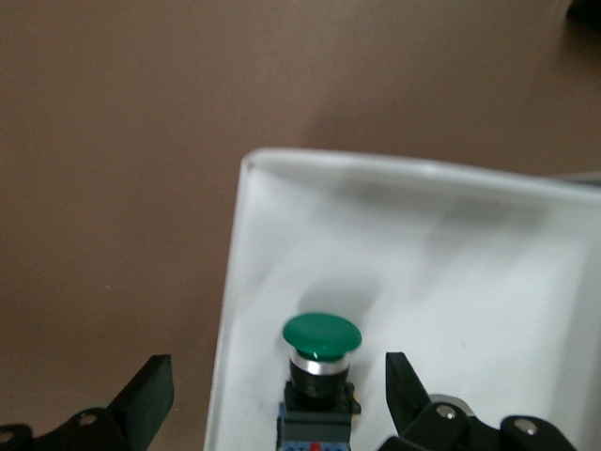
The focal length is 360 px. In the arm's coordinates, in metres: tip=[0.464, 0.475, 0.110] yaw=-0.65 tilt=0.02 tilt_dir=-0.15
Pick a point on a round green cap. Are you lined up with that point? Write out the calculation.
Round green cap: pixel (322, 337)
Going straight down, the gripper lands at: (284, 293)
Gap right in the picture: about 0.024 m
Gap up in the picture: about -0.015 m
Picture right, in the arm's axes = (cos(yaw), sin(yaw)) = (cos(-0.65), sin(-0.65)) = (0.796, -0.605)
Picture up, in the arm's axes = (-sin(yaw), cos(yaw)) = (0.605, 0.796)
Move = gap right * picture right + gap up * picture up = 0.024 * (0.796, -0.605) + (-0.015) * (0.605, 0.796) = (0.010, -0.026) m
Goal = tip + move = (0.464, 0.475) + (0.010, -0.026) = (0.474, 0.449) m
Length of the move = sqrt(0.010^2 + (-0.026)^2) = 0.028 m
Lined up (within 0.02 m)? 0.028 >= 0.02, so no
